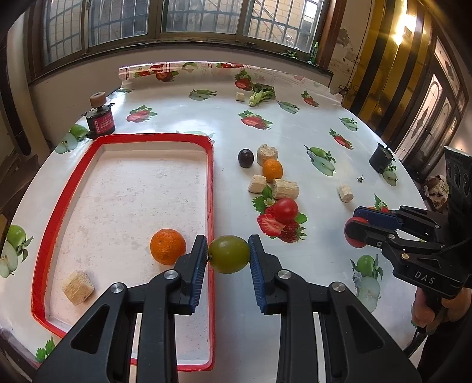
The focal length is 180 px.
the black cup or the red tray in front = red tray
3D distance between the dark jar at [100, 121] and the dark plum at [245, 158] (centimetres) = 28.9
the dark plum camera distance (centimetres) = 27.5
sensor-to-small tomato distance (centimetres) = 21.7
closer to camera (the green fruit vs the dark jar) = green fruit
